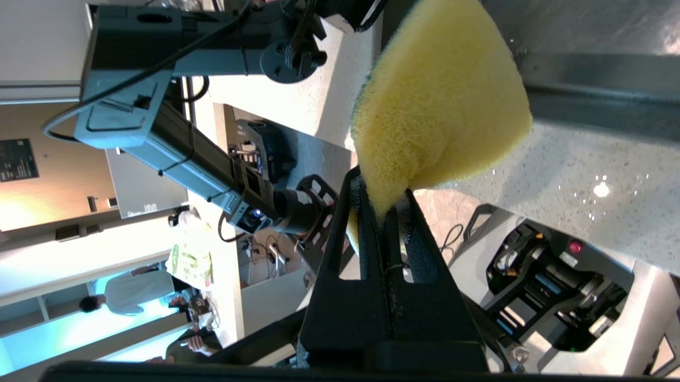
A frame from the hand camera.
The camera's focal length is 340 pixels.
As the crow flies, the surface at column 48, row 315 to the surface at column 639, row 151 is 6.04 m.
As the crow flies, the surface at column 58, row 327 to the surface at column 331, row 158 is 4.51 m.
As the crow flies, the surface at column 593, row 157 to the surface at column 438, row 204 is 1.20 m.
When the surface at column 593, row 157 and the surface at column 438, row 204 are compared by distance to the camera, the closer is the surface at column 593, row 157.
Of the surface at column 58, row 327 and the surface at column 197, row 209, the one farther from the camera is the surface at column 58, row 327.
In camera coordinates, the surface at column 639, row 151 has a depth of 0.27 m.
